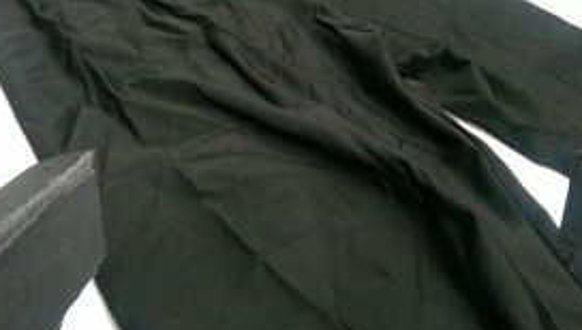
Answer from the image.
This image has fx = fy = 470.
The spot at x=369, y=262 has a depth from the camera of 18.1 cm.
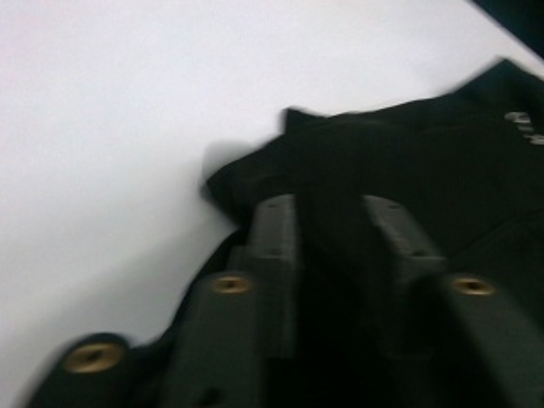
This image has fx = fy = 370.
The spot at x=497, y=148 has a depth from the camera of 24.0 cm.
